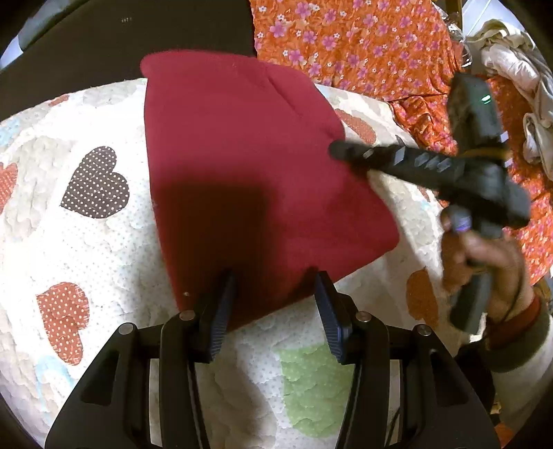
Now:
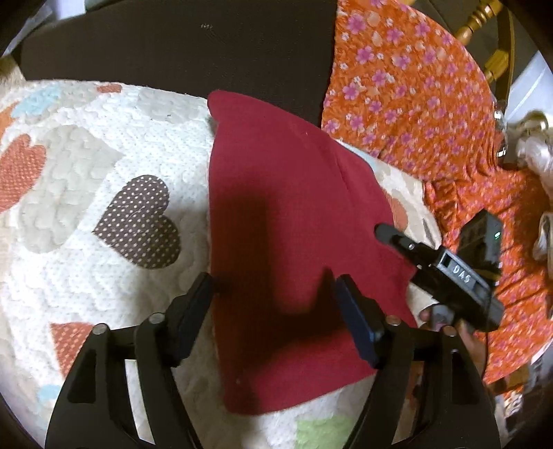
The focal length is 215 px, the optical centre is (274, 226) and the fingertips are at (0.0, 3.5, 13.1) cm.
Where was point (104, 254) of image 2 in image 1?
[70, 219]
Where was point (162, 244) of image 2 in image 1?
[114, 195]
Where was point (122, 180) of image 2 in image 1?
[78, 158]
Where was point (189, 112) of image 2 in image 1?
[127, 92]
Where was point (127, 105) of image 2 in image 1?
[74, 106]
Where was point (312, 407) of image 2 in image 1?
[293, 331]
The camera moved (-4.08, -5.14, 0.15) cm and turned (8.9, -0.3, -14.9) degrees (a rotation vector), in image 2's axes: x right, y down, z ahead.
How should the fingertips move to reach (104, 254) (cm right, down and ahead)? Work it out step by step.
Same point in image 1: (70, 219)
Lens distortion: too large to triangulate
Depth by eye ≈ 11.9 cm
Right of the camera ≈ -12.3 cm
Down from the camera ≈ 2.0 cm
Offset = (right, down, depth) - fingertips = (-12.3, 2.0, 11.9) - (0.0, 3.5, 13.1) = (-12.3, -1.5, -1.2) cm
Between the fingers? no
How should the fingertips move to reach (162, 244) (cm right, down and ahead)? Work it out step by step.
Same point in image 1: (114, 195)
Lens distortion: too large to triangulate
Depth by eye ≈ 14.6 cm
Right of the camera ≈ -8.4 cm
Down from the camera ≈ 1.4 cm
Offset = (right, down, depth) - fingertips = (-8.4, 1.4, 14.6) - (0.0, 3.5, 13.1) = (-8.4, -2.1, 1.5) cm
Between the fingers? no
